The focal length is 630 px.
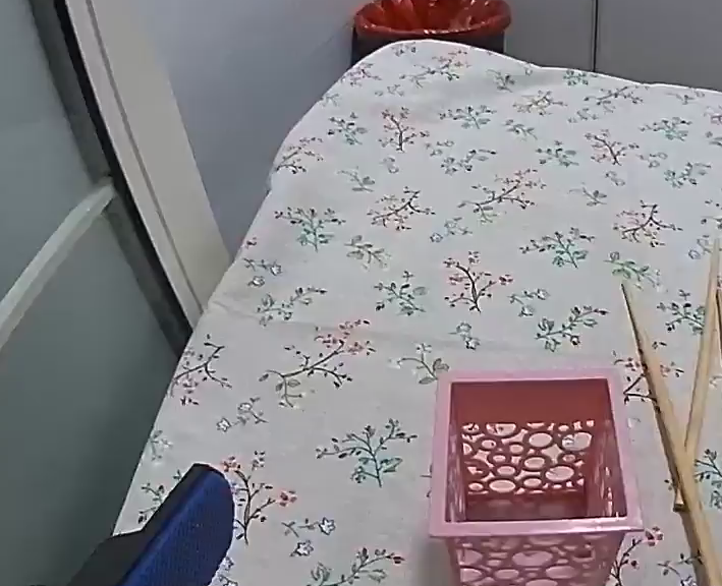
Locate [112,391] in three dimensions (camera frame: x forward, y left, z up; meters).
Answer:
(0.408, 0.174, -0.066)

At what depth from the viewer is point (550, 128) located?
576mm

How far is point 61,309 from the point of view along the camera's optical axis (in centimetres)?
35.3

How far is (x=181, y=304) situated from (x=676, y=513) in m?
0.36

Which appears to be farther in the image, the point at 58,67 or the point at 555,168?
the point at 555,168

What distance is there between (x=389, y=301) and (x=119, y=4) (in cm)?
27.4

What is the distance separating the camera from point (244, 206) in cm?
77.3

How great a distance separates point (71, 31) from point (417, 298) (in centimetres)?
29.1

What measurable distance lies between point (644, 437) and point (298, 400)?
213 millimetres

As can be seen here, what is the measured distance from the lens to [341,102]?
61.1 cm

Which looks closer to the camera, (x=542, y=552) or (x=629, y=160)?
(x=542, y=552)

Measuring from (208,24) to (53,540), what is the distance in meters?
0.53

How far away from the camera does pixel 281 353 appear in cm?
42.7

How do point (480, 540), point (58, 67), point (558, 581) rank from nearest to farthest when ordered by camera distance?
point (480, 540), point (558, 581), point (58, 67)

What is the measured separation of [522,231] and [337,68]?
0.61 m

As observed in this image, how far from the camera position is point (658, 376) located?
13.94 inches

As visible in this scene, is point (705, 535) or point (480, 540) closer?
point (480, 540)

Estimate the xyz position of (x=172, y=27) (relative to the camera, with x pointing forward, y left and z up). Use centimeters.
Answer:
(58.3, 20.2, 26.6)

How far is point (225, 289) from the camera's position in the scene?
1.519ft

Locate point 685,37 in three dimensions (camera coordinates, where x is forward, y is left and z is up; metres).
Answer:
(0.992, -0.589, 0.491)

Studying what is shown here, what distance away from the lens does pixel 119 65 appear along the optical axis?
358mm

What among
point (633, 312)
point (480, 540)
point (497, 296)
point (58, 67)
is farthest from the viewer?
point (497, 296)

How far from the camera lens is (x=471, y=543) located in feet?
0.71
